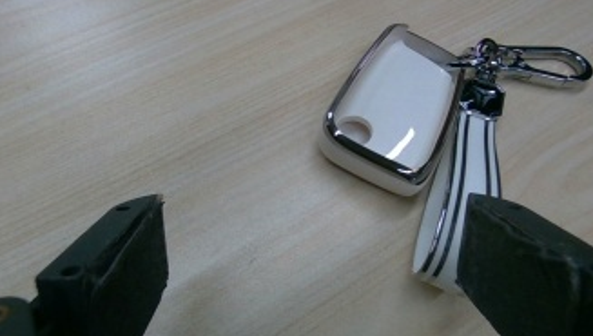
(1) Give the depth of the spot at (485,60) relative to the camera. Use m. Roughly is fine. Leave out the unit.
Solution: 0.16
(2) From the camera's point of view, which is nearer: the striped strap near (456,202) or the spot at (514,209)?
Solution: spot at (514,209)
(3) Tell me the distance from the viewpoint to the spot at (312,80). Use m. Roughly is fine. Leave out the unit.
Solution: 0.16
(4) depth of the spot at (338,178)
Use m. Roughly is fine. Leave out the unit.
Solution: 0.14
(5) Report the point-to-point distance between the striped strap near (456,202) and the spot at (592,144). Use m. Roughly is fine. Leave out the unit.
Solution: 0.07
